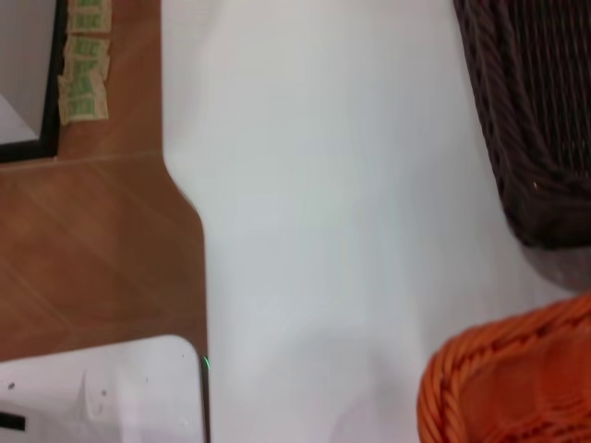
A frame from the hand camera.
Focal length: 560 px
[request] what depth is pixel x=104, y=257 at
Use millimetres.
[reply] Maybe 1060 mm.
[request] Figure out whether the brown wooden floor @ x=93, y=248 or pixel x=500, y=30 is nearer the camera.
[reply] Pretty sure it's pixel x=500, y=30.
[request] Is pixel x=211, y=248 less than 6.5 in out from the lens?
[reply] No.
